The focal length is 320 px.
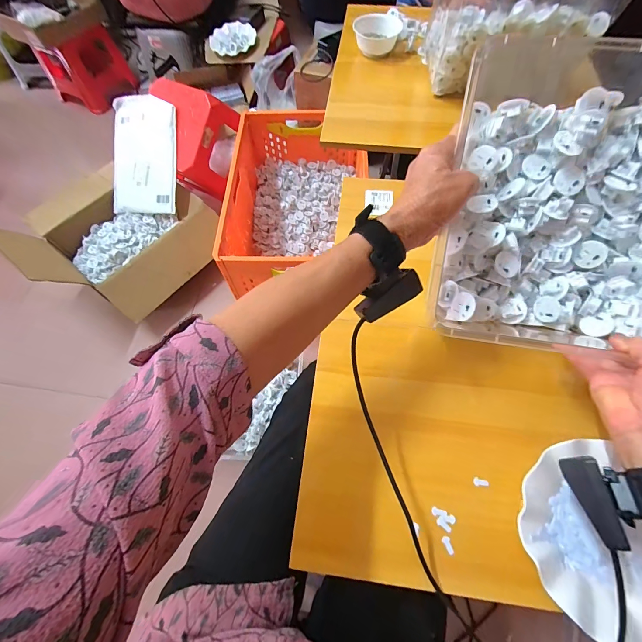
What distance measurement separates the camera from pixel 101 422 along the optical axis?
0.586ft

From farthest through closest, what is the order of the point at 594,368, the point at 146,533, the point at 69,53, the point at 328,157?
the point at 69,53, the point at 328,157, the point at 594,368, the point at 146,533

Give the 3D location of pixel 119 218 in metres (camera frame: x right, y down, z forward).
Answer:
(-0.668, -0.340, 1.042)

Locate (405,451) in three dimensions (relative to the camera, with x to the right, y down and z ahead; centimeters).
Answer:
(10.4, 16.0, 38.6)

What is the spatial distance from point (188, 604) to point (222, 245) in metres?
0.693

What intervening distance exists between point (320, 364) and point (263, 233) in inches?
32.05

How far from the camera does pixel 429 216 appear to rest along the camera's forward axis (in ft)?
0.931

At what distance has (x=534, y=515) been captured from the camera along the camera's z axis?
33.6cm

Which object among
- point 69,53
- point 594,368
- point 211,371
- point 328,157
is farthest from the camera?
point 69,53

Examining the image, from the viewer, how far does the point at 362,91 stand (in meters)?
0.818

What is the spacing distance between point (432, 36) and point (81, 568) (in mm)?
927

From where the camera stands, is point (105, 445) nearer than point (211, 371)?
Yes

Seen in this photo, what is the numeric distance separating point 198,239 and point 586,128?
3.120ft

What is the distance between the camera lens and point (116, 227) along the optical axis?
1.024 meters

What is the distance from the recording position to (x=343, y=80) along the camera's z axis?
31.31 inches

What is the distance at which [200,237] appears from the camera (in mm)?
1003

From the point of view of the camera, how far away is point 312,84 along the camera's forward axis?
43.16 inches

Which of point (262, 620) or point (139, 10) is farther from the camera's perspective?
point (139, 10)

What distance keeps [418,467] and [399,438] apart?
0.039 m

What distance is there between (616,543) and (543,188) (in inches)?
14.14

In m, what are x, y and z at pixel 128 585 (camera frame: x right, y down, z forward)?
(-0.087, 0.120, 0.143)

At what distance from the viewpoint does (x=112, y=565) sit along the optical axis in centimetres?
14.0

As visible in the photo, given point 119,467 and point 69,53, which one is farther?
point 69,53
